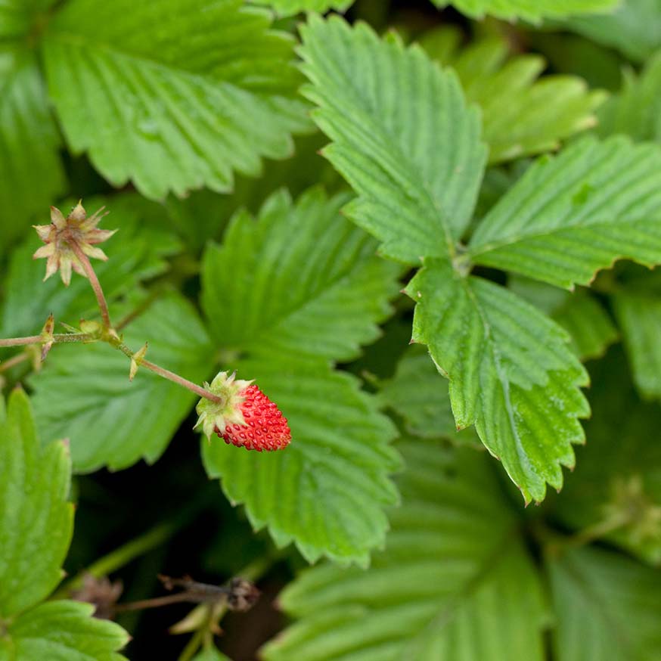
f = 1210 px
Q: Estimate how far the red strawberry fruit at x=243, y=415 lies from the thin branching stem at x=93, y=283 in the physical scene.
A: 3.3 cm.
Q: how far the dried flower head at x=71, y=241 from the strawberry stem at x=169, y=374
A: 2.7 cm.
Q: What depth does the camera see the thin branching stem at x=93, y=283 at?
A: 19.2 cm.
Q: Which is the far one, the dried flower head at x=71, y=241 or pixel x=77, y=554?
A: Pixel x=77, y=554.
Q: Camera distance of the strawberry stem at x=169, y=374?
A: 18.8 cm.
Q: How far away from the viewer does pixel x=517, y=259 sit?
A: 22.2 cm.
